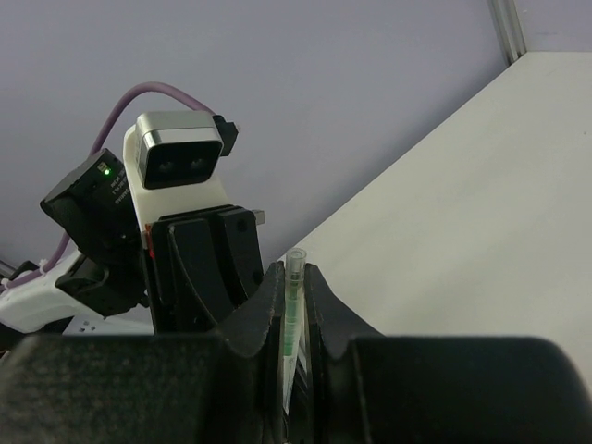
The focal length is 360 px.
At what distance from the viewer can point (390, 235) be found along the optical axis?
2.028 ft

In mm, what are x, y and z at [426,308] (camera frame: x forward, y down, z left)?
(487, 111, -171)

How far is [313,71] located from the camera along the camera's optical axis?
65.3 centimetres

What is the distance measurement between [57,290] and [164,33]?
0.420 m

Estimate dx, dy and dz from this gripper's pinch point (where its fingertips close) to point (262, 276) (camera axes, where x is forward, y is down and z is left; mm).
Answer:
(68, 11, 21)

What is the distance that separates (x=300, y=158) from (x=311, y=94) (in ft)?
0.399

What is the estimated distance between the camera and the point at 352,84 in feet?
2.256

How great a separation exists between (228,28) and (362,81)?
0.866 ft

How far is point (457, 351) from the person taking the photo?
3.3 cm

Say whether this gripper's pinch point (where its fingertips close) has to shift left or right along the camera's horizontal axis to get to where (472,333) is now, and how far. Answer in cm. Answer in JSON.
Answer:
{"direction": "right", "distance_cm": 20.8}

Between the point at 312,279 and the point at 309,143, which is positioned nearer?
the point at 312,279

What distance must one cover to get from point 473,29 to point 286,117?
1.385 feet

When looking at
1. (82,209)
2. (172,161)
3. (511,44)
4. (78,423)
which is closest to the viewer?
(78,423)

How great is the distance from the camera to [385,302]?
53.1cm

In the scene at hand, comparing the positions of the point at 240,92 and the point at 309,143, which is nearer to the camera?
the point at 240,92

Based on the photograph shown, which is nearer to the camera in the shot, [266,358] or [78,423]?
[78,423]

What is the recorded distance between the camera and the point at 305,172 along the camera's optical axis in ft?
2.411

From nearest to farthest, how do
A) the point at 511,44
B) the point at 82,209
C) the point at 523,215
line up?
the point at 82,209 → the point at 523,215 → the point at 511,44

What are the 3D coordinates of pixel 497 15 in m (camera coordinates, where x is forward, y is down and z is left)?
(0.714, -0.421, -0.394)

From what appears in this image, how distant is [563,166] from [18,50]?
793 mm

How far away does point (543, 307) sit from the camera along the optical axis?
15.85 inches

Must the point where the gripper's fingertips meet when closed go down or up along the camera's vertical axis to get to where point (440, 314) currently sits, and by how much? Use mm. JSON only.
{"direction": "down", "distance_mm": 96}

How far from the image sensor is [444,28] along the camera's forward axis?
2.293ft

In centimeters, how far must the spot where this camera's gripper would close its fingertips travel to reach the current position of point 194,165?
9.7

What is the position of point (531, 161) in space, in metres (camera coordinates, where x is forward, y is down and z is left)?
(0.550, -0.099, -0.355)

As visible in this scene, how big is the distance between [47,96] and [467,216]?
26.07 inches

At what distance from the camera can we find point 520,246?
1.534 ft
